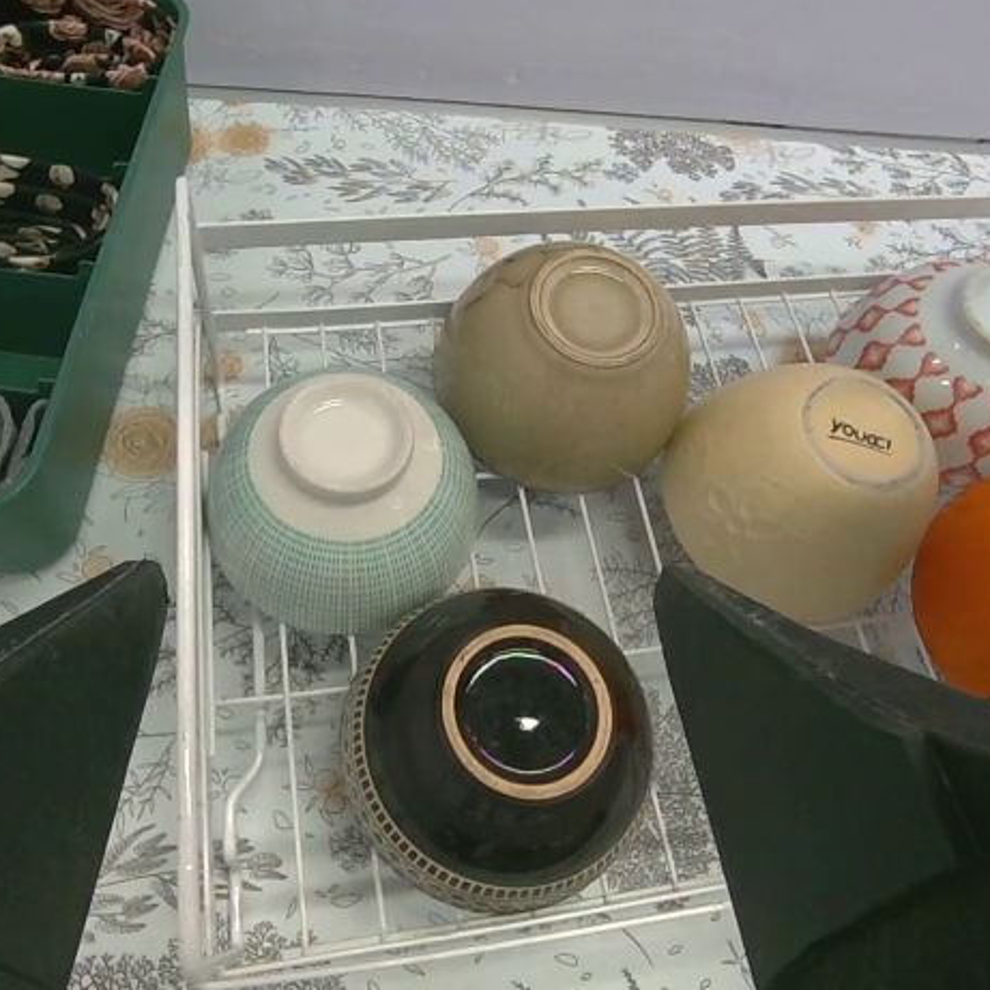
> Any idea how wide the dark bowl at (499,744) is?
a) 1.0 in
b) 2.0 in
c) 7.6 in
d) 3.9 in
d
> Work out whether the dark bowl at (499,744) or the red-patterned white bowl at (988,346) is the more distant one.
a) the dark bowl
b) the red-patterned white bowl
b
